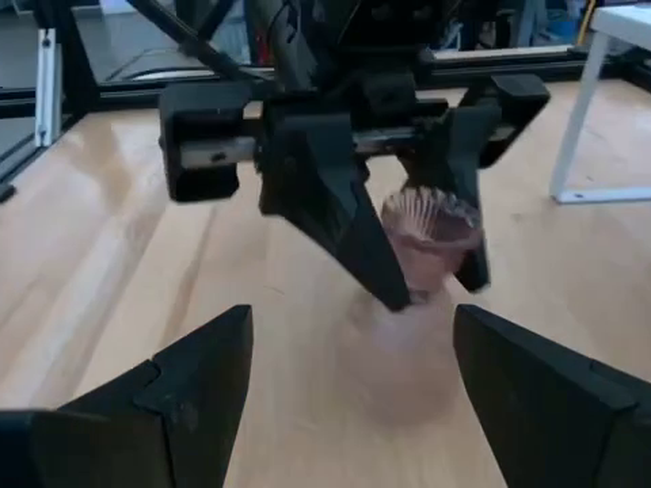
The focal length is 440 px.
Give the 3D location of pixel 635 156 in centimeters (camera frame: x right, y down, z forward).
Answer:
(28.4, -8.0, 41.1)

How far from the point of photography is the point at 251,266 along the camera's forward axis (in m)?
0.309

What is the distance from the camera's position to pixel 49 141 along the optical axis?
50.9 centimetres

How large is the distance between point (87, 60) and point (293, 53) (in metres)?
0.498

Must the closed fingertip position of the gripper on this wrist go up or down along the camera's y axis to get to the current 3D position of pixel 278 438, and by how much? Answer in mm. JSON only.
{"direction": "down", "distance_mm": 73}

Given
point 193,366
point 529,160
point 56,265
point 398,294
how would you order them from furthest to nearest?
point 529,160 > point 56,265 > point 398,294 > point 193,366

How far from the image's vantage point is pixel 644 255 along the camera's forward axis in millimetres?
299

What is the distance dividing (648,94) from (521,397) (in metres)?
0.617

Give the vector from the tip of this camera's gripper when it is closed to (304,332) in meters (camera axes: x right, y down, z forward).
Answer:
(-0.019, 0.033, 0.149)

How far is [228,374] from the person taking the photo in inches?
3.31

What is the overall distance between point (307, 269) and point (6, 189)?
32.2cm

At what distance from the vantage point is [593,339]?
245 millimetres

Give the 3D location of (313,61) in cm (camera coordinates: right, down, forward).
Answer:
(-0.5, -8.0, 19.2)

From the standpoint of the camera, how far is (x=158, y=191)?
403 mm

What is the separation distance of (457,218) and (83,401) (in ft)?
0.477

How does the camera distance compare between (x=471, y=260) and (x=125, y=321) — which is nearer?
(x=471, y=260)

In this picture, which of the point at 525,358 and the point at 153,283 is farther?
the point at 153,283

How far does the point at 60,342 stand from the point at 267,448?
15.0cm

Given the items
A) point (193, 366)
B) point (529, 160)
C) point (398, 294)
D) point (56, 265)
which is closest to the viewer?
point (193, 366)

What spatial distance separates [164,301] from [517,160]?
335mm

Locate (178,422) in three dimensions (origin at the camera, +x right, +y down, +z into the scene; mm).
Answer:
(-21, 26, 62)

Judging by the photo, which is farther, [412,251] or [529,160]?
[529,160]

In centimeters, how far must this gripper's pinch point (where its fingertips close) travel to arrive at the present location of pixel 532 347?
4.2

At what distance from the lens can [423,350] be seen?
244 mm

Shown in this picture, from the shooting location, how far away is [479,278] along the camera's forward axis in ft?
0.573

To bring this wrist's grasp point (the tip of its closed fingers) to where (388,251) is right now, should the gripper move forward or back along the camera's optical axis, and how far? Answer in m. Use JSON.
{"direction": "forward", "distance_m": 0.054}

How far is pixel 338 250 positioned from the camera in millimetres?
173
